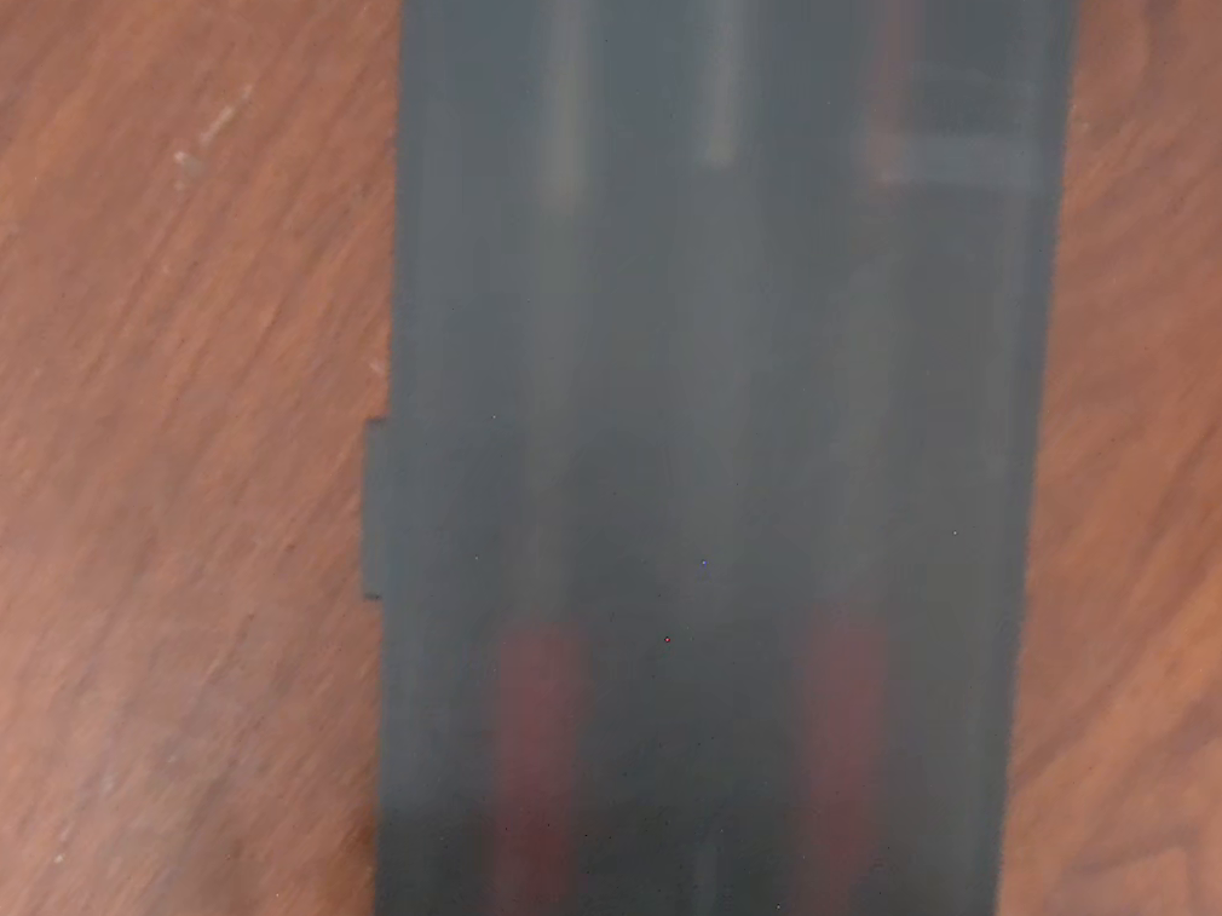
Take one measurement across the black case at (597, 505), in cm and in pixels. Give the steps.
True size ≈ 8.9 cm
Edges: (367, 489), (1025, 535)
Size in pixels = √((1025 − 367)² + (535 − 489)²) = 660 px
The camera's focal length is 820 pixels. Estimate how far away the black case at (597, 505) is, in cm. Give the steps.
Distance = focal length × true size / size in pixels = 820 × 8.9 / 660 = 11.1 cm
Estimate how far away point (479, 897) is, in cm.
10.7
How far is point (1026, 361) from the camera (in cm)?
11.0
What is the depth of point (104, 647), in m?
0.11
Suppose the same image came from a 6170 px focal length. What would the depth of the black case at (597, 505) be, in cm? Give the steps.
Distance = focal length × true size / size in pixels = 6170 × 8.9 / 660 = 83.2 cm
